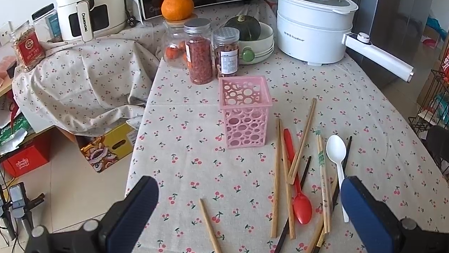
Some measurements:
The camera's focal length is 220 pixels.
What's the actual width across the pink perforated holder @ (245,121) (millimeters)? 69 millimeters
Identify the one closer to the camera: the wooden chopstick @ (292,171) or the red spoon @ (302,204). the red spoon
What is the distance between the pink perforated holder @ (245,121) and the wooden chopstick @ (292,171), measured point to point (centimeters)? 10.7 centimeters
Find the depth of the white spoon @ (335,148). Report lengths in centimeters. 36.0 centimeters
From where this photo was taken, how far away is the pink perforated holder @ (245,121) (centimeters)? 33.5 centimeters
